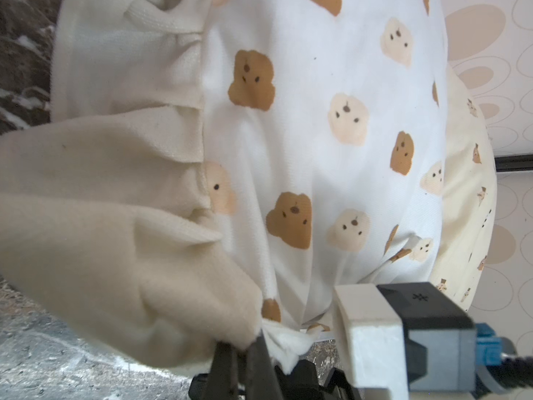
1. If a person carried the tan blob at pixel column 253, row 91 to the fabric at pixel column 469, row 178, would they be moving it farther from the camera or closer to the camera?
farther
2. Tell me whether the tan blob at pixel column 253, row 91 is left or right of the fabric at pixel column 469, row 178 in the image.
left
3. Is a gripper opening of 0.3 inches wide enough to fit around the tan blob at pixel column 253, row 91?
no
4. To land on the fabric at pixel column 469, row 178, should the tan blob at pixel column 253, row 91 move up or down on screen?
down
